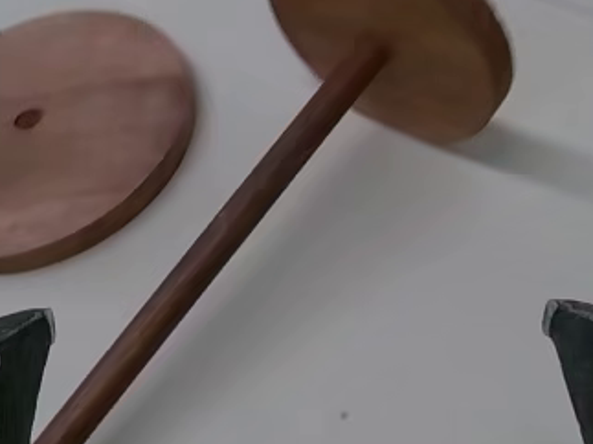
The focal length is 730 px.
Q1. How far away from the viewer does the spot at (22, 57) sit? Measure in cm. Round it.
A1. 33cm

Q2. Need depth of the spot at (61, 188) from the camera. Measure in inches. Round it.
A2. 11in

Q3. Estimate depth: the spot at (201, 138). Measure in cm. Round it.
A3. 30cm

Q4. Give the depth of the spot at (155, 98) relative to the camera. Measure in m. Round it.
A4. 0.30m

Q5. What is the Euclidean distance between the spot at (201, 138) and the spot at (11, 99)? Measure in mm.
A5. 90mm

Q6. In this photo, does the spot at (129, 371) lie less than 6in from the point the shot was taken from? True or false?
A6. false

